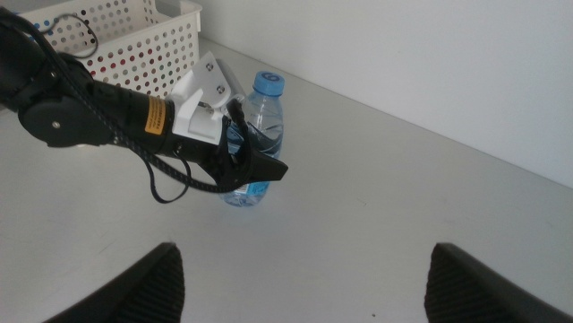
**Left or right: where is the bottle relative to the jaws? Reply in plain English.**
Aligning the TCP with the bottle requires a shift to the left.

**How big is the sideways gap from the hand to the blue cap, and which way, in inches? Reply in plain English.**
To line the gripper up with the blue cap, it needs to move 1.0 in left.

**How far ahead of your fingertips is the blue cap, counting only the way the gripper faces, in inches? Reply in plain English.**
To be level with the blue cap, the gripper must still advance 12.8 in.

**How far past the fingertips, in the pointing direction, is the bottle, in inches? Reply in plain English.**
For the fingertips to be even with the bottle, the arm must advance 12.8 in.

